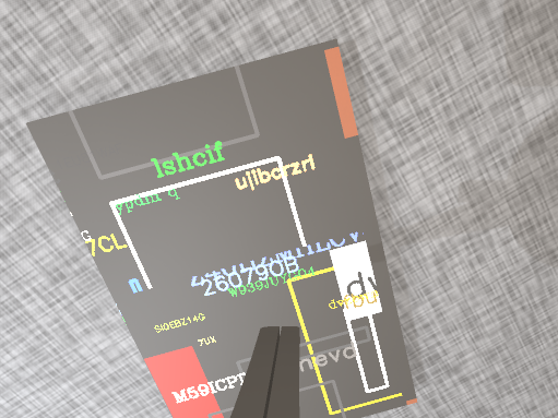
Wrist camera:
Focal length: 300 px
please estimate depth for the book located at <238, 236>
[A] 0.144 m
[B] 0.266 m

[A]

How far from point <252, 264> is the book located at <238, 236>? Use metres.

0.016 m.

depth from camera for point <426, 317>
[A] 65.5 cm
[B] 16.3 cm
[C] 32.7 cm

[B]

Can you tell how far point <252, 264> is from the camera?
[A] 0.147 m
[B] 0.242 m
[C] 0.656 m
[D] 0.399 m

[A]

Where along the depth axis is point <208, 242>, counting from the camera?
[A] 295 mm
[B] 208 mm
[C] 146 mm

[C]

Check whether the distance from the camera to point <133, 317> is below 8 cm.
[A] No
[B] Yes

[A]

